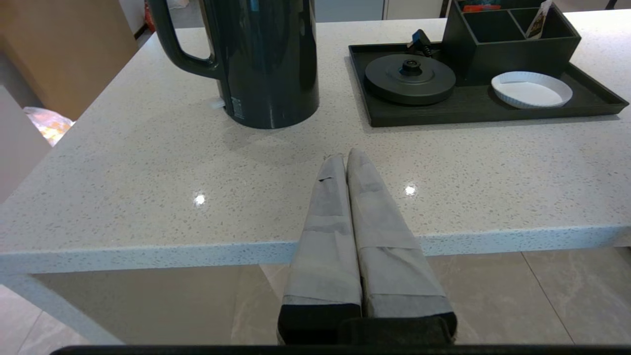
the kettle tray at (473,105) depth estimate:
47.3 cm
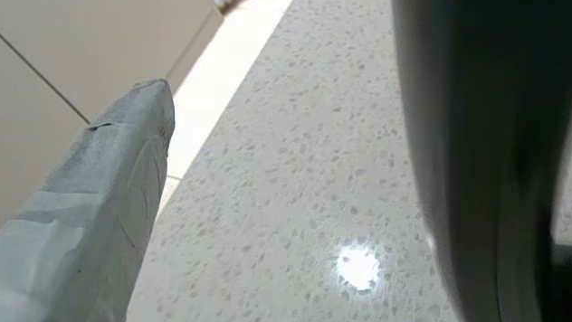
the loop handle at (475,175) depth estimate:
7.2 cm
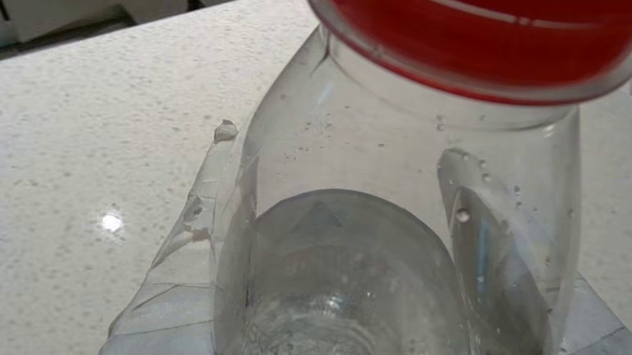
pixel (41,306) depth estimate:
21.1 cm
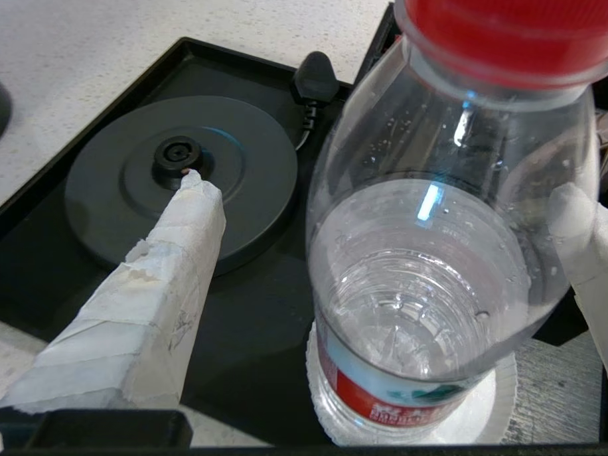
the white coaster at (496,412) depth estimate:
17.4 cm
